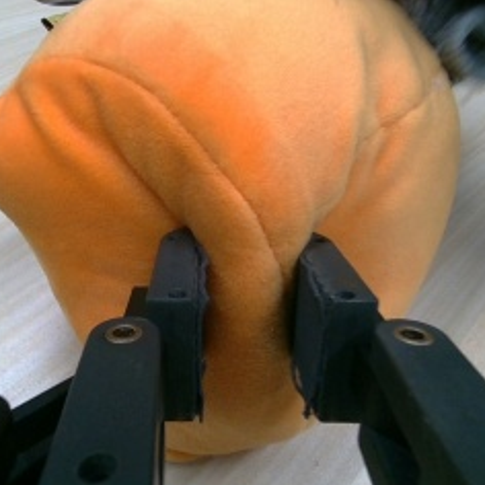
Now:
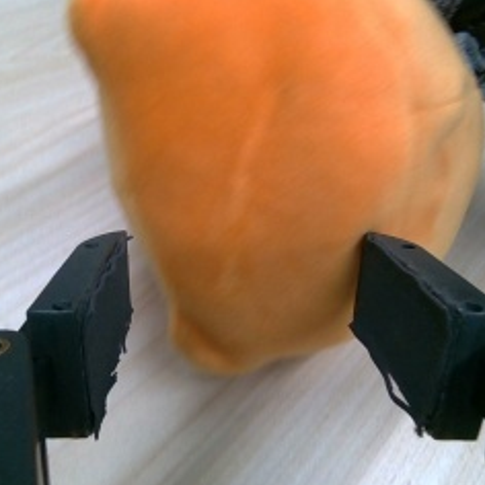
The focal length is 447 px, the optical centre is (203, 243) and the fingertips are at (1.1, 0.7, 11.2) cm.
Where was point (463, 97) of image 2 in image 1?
[427, 102]
